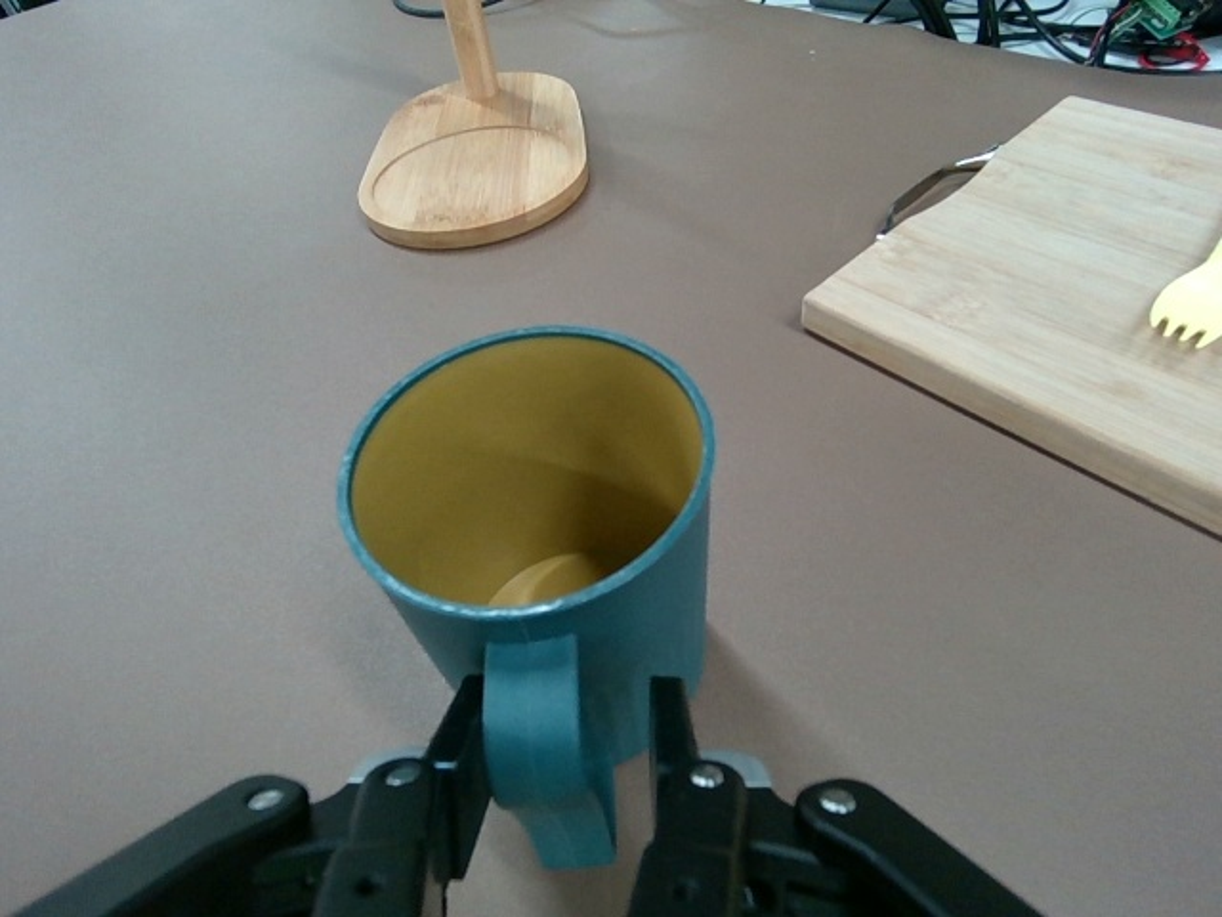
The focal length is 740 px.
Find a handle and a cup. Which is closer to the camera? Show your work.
Handle: pixel (545, 778), depth ≈ 13.6 cm
Cup: pixel (524, 482), depth ≈ 22.2 cm
Depths: 13.6 < 22.2
Answer: handle
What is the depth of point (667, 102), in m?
0.503
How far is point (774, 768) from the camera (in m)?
0.206
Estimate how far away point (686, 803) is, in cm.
11.0
